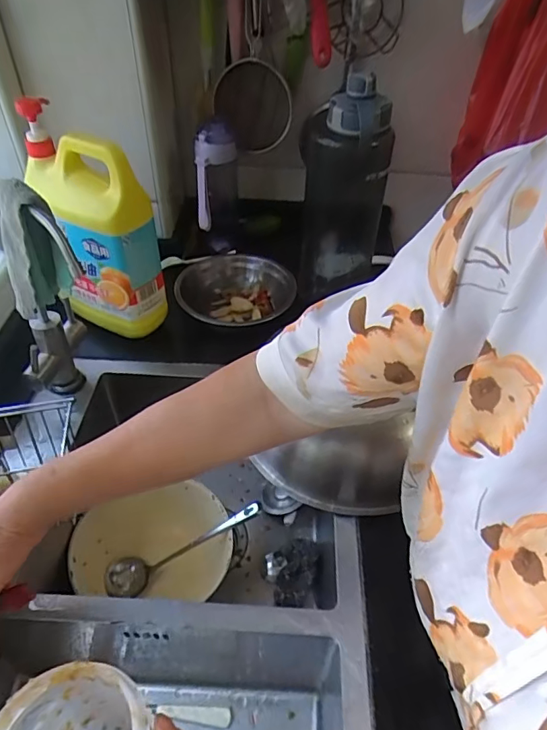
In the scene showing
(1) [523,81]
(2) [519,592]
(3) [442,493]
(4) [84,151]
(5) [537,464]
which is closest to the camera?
(5) [537,464]

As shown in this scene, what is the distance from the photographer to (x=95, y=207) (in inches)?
23.82

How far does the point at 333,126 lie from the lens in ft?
1.875

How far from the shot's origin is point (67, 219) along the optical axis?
63.4cm

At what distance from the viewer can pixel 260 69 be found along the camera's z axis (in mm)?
796

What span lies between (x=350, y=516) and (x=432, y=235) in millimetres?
347

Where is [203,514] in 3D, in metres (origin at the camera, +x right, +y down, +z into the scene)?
(-0.102, 0.218, 0.706)

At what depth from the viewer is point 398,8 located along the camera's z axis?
72.6 centimetres

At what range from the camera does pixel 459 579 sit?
311 millimetres

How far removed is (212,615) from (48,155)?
23.28 inches

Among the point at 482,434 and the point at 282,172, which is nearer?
the point at 482,434

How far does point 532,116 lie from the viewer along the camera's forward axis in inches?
27.01

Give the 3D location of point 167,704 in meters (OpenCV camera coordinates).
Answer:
(-0.127, 0.407, 0.572)

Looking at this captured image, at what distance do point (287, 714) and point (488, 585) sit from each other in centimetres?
41.5

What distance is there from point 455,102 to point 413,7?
0.181 m

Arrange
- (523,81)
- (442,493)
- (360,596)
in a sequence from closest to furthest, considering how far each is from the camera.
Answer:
(442,493) < (360,596) < (523,81)

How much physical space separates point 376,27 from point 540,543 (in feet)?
2.525

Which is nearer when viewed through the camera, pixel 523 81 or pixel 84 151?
pixel 84 151

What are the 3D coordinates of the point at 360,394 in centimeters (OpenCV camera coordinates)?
(5.9, 2.1, 33.5)

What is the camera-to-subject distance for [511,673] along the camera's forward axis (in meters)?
0.268

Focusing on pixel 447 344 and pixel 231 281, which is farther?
pixel 231 281

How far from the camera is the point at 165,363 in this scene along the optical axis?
2.315 feet

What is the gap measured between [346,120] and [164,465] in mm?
425
